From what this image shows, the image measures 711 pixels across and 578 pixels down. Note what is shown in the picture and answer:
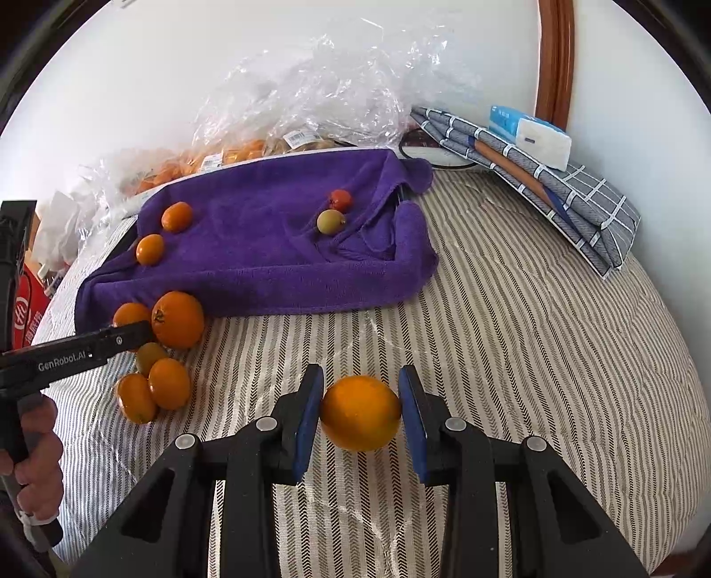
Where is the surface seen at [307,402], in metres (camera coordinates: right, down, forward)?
(-0.018, 0.034, 0.089)

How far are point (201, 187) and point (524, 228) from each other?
1.305ft

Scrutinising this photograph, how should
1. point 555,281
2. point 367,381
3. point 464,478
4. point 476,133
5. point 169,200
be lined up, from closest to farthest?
point 464,478
point 367,381
point 555,281
point 476,133
point 169,200

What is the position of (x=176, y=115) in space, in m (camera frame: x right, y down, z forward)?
(-0.356, -0.363, 0.345)

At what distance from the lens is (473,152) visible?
27.1cm

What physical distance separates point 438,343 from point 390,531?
0.373 ft

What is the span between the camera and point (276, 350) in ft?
0.558

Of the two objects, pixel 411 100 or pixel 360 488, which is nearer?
pixel 360 488

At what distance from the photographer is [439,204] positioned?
26.8cm

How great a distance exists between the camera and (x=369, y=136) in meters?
0.301

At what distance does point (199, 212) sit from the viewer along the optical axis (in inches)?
11.37

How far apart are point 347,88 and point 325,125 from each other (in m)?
0.076

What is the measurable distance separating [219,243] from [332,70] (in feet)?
1.044

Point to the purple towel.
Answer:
(267, 262)

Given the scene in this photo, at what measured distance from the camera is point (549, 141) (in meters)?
0.249

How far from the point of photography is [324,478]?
0.119 metres

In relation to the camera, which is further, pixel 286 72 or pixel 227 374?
pixel 286 72

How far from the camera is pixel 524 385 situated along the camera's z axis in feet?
0.465
